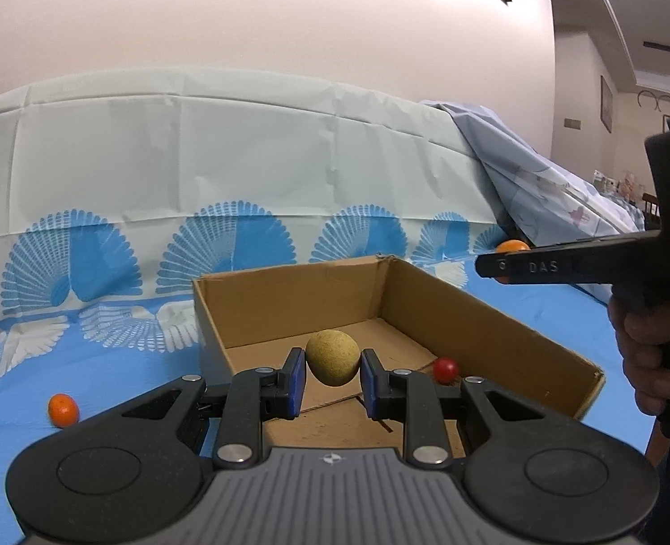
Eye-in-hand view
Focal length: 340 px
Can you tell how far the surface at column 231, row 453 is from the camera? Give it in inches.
2.3 in.
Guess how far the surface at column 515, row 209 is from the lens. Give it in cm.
100.1 cm.
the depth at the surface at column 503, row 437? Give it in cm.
6.1 cm.
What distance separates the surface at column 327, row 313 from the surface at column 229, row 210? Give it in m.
0.266 m.
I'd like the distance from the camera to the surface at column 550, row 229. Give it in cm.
88.8 cm.
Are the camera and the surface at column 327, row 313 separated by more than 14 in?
Yes.
